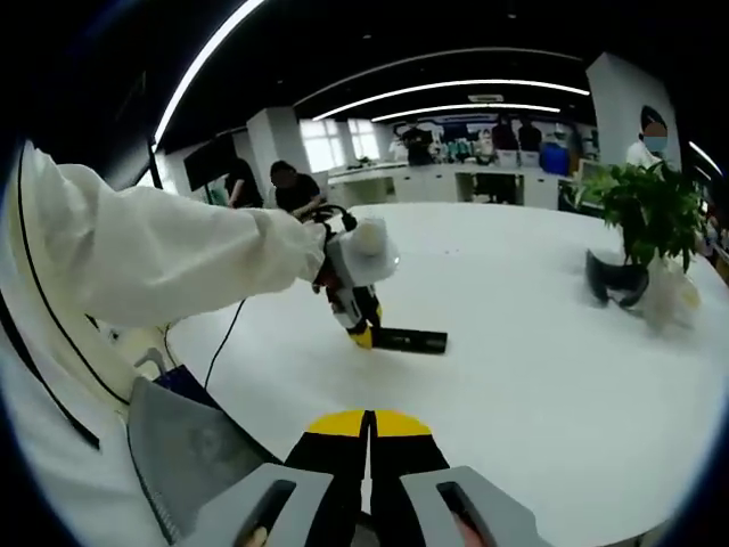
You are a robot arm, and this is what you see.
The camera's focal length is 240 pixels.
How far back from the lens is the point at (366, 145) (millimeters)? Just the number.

4468

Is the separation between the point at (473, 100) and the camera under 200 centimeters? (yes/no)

No.

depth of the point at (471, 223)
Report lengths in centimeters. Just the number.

77.4

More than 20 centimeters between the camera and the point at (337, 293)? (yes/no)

Yes.

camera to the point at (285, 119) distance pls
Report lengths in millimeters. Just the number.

2928

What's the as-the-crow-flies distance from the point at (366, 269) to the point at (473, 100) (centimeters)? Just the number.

503.6

